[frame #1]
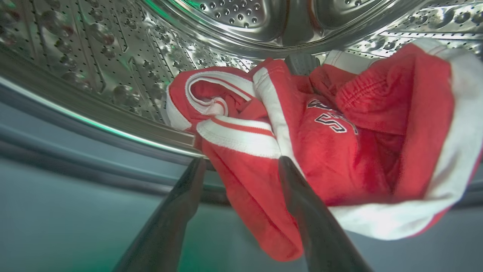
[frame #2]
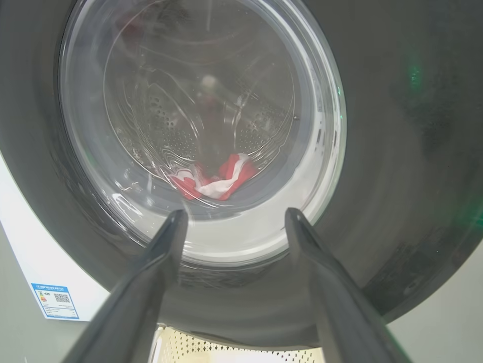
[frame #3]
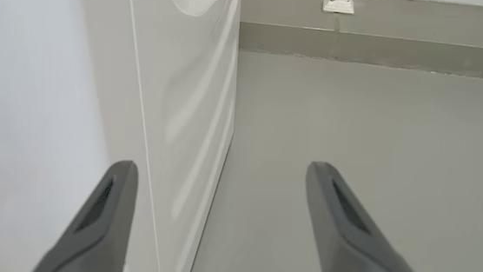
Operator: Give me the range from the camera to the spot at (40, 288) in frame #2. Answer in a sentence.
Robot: The z-distance from the camera to the spot at (40, 288) in frame #2 is 44.1 cm.
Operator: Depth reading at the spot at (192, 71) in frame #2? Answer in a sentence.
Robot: Along the camera's viewing axis, the spot at (192, 71) in frame #2 is 35.2 cm out.
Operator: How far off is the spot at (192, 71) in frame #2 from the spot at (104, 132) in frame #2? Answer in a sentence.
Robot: From the spot at (104, 132) in frame #2 to the spot at (192, 71) in frame #2 it is 15.2 cm.
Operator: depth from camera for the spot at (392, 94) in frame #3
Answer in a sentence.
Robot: The photo places the spot at (392, 94) in frame #3 at a depth of 95.3 cm.
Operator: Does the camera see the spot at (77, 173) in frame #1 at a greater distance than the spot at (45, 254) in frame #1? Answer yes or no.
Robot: yes
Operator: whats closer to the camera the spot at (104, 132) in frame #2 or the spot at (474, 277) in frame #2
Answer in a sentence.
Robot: Between the spot at (104, 132) in frame #2 and the spot at (474, 277) in frame #2, the one closer to the camera is the spot at (104, 132) in frame #2.
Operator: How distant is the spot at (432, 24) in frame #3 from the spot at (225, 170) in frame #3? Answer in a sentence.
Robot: The distance of the spot at (225, 170) in frame #3 from the spot at (432, 24) in frame #3 is about 68.8 cm.
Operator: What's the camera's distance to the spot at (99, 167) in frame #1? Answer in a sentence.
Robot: Relative to the camera, the spot at (99, 167) in frame #1 sits at a depth of 10.6 cm.
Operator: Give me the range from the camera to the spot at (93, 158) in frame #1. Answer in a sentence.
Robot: From where the picture was taken, the spot at (93, 158) in frame #1 is about 10.3 cm away.
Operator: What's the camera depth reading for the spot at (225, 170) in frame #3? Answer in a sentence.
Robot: The distance between the camera and the spot at (225, 170) in frame #3 comes out to 72.1 cm.
